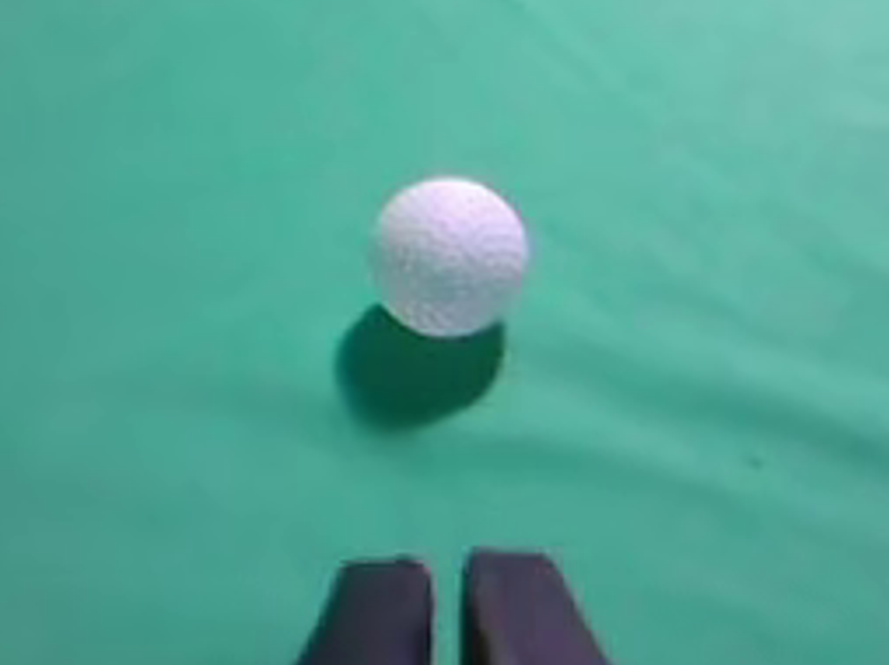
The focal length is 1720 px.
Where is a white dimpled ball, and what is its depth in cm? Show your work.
Pixel: (449, 239)
Edges: (451, 180), (451, 337)
Size in pixels = 337 - 180 = 157 px
Real size ~ 3.9 cm
Depth = focal length * real size / size in pixels = 1720 * 3.9 / 157 = 42.7 cm
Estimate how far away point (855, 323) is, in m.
0.445
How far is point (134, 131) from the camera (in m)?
0.503
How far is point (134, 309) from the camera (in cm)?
45.2
